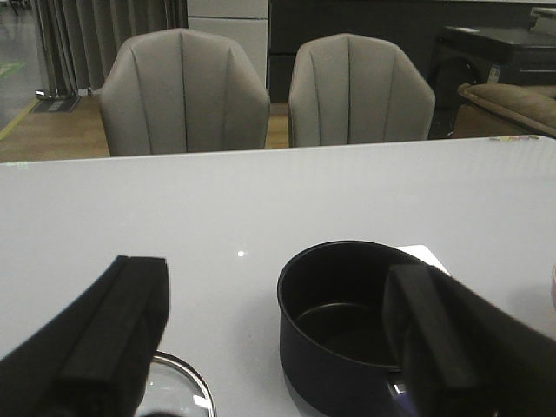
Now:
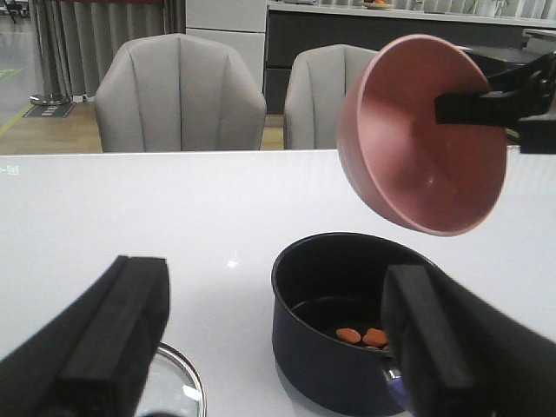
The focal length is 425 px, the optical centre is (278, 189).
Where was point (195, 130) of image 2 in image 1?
[199, 128]
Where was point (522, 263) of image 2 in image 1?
[528, 262]
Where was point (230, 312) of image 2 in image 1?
[238, 321]
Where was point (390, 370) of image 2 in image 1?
[395, 384]
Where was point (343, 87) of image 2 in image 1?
[347, 78]
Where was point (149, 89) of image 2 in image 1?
[153, 87]
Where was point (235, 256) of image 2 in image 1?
[242, 262]
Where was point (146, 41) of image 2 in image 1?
[148, 37]
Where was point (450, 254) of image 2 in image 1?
[455, 254]
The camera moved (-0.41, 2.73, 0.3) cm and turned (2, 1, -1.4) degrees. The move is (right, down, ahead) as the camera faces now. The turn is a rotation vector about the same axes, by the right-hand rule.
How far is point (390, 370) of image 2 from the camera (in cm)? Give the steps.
In image 1: (395, 384)
Lens distortion: small
Corrected for the turn = (395, 384) rotated by (-2, -1, 1.4) degrees = (384, 404)
Disparity in y = 404 - 370 = 34 px
Pixels from centre = 404 - 189 = 215 px
Depth = (focal length * move down - pixels from centre * move ahead) / disparity = (425 * 2.73 - 215 * 0.3) / 34 = (1160.25 - 64.5) / 34 = 1095.75 / 34 = 32.2 cm
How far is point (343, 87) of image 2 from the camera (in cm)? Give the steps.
In image 1: (347, 78)
Lens distortion: small
Corrected for the turn = (347, 78) rotated by (-2, -1, 1.4) degrees = (341, 96)
Disparity in y = 96 - 87 = 9 px, too small to triangulate
Depth ≈ 140.4 cm
